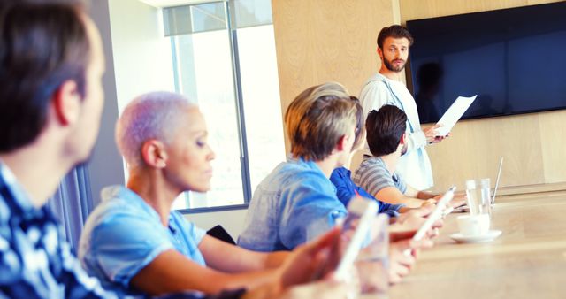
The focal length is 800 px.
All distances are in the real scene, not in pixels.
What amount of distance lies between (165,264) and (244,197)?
7.02 meters

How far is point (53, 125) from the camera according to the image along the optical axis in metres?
0.96

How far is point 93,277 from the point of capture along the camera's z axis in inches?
58.2

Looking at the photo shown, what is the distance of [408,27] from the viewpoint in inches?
233

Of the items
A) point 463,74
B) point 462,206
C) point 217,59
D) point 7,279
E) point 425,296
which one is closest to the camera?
point 7,279

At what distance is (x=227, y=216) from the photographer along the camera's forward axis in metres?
8.47

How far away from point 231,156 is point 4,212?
24.6 feet

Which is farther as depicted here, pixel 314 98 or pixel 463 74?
pixel 463 74

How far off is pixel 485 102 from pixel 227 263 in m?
4.28

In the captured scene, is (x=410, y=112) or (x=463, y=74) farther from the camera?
(x=463, y=74)

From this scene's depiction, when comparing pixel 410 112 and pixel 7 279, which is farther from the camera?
pixel 410 112

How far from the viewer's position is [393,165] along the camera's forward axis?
3.76 m

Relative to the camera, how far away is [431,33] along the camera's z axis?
19.3 feet

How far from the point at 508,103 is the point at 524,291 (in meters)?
4.59

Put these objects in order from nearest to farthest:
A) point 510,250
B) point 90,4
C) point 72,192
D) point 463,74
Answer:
point 90,4 → point 510,250 → point 72,192 → point 463,74

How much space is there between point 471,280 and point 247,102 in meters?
6.79

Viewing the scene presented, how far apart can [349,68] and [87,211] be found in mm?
2070

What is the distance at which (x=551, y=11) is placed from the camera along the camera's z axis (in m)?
5.72

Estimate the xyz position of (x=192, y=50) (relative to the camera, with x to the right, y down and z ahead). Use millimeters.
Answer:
(-964, -1048, 8492)

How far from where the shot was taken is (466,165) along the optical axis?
5.89 meters

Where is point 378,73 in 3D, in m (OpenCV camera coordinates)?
(0.57, -0.45, 4.72)

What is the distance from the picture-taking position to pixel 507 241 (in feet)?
7.22

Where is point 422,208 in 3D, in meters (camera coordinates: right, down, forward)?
(0.47, 0.20, 2.71)
